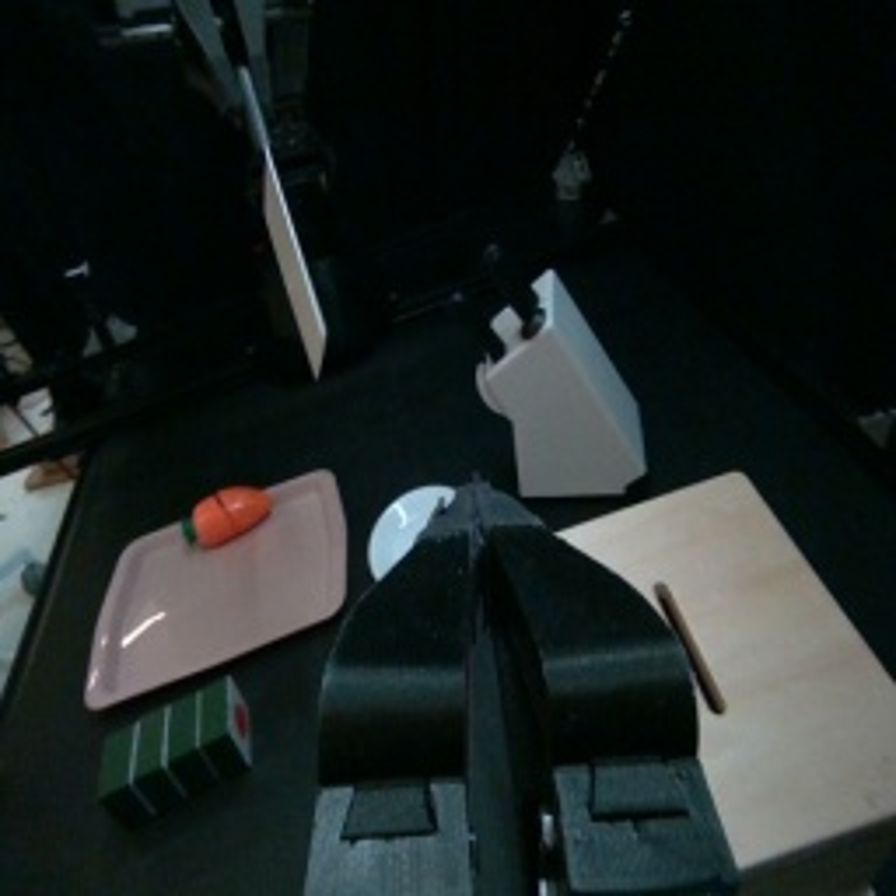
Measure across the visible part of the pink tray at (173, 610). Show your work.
True size ≈ 23.0 cm
Edge pixels: (96, 632), (344, 537)
Size in the image = sqrt((344 - 96)^2 + (632 - 537)^2) = 266 px
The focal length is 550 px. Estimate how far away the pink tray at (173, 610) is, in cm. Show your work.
Depth = focal length * true size / size in the image = 550 * 23.0 / 266 = 47.6 cm
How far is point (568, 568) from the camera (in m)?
0.098
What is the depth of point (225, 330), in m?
0.891
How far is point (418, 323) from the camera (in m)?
0.766
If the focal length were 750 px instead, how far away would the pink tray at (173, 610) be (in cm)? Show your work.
Depth = focal length * true size / size in the image = 750 * 23.0 / 266 = 64.8 cm
